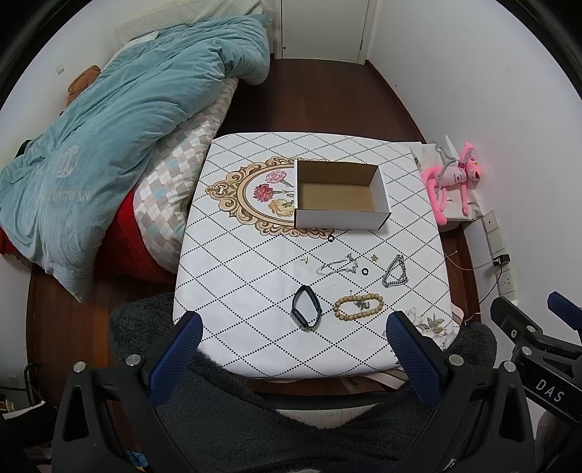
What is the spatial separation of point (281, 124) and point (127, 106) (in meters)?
0.995

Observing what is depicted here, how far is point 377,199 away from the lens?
43.5cm

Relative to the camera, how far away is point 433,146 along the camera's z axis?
2.816 feet

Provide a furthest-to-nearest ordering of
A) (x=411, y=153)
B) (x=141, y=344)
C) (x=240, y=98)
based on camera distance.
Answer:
(x=240, y=98) → (x=411, y=153) → (x=141, y=344)

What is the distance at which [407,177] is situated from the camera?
19.78 inches

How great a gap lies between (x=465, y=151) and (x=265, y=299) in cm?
99.5

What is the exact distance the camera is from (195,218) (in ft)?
1.456

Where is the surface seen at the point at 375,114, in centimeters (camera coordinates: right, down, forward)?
(57.9, -93.0, 128.8)

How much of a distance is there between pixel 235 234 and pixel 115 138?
365 mm

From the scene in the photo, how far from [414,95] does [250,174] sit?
137.4 cm

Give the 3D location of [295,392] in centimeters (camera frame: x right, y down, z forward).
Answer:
(0.6, 49.0, 64.3)

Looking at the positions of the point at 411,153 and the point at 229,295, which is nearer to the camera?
the point at 229,295

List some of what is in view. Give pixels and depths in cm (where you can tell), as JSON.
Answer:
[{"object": "wooden bead bracelet", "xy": [359, 307]}, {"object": "open cardboard box", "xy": [340, 198], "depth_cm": 46.5}, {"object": "patterned table", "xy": [236, 276], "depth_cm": 40.0}]

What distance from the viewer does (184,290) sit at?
1.267 feet

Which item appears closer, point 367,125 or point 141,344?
point 141,344

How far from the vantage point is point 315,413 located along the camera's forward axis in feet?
1.055

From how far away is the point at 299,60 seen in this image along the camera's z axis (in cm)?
164.7

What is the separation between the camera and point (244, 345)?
1.160ft
